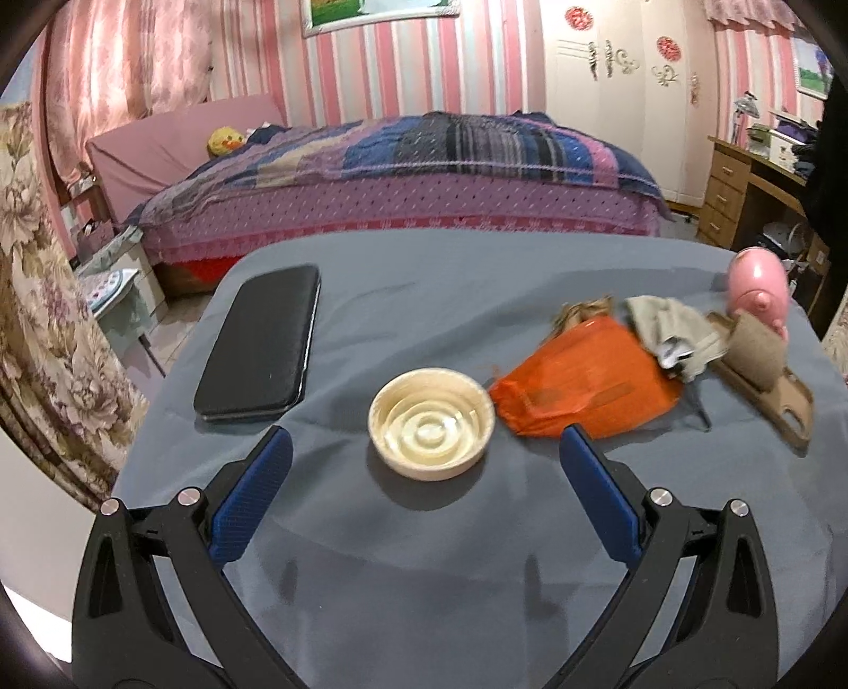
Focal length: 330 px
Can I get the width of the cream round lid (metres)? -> 0.061 m
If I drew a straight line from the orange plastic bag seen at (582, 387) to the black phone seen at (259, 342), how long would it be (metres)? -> 0.204 m
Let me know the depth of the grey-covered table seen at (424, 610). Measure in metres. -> 0.099 m
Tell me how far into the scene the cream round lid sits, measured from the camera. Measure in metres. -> 0.160 m
